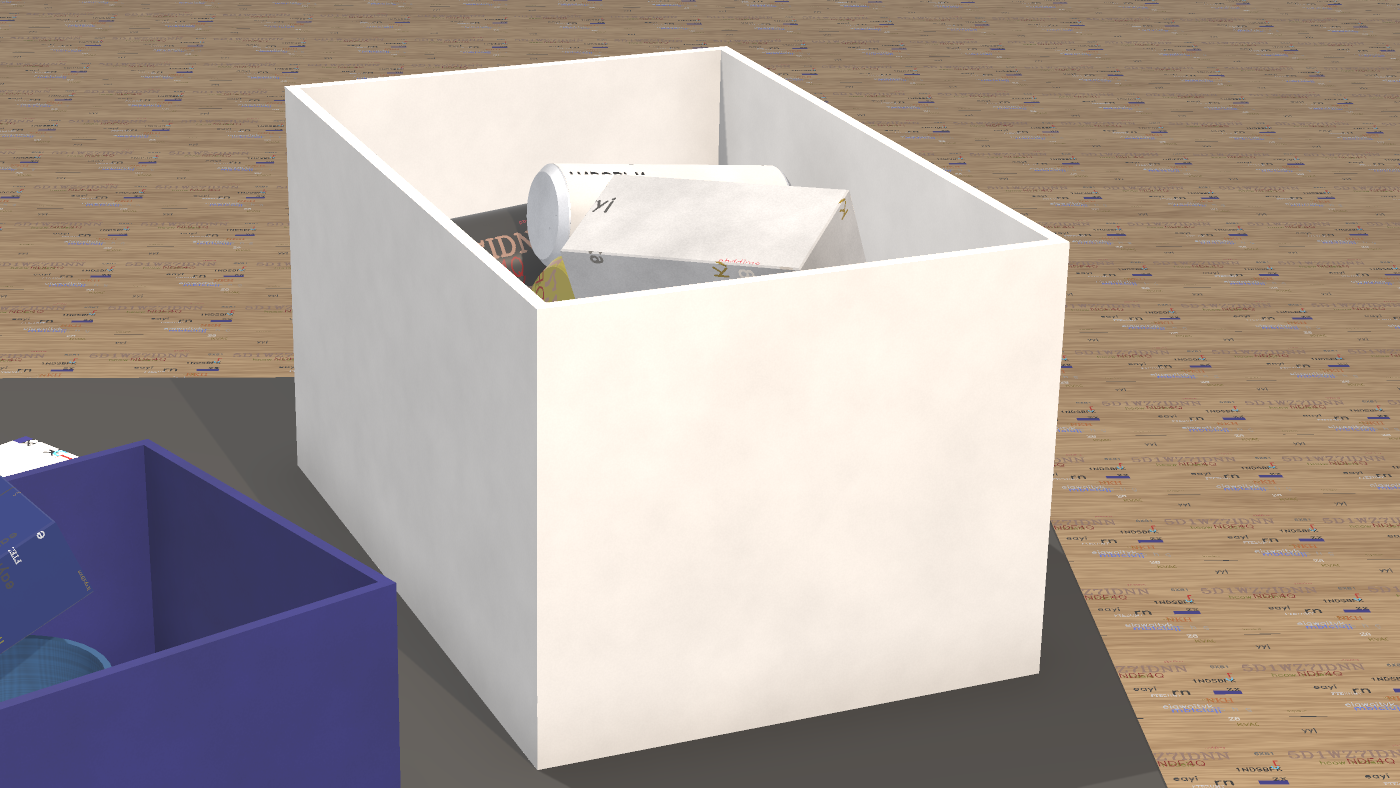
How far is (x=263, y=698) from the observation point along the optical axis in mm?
1146

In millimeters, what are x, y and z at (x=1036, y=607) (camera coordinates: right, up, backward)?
(162, -102, -1360)

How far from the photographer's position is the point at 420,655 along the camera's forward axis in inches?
54.29

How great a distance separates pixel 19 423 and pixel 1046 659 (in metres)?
0.632

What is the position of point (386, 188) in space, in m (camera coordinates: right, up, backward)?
(-0.152, 0.099, -1.371)

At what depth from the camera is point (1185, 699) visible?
2.698 m

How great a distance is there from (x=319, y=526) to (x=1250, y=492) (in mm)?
1843

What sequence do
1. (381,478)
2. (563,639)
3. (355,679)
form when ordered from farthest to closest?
(381,478), (563,639), (355,679)

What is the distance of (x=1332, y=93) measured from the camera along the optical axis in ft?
15.668

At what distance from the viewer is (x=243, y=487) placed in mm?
1566

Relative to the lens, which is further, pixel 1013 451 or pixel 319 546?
pixel 1013 451

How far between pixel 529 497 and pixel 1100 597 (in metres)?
1.747

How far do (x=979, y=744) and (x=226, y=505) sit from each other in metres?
0.360

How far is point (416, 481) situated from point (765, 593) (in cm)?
20.0

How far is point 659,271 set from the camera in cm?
129.4

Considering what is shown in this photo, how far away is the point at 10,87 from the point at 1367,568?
2.565 metres

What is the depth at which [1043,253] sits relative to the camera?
50.83 inches

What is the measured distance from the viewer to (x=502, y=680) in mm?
1305

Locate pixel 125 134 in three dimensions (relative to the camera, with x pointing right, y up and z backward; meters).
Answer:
(-0.893, 0.403, -4.402)

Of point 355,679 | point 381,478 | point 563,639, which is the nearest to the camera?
point 355,679

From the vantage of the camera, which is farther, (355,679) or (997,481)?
(997,481)

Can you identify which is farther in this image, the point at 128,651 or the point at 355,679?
the point at 128,651

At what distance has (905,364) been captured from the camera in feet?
4.203
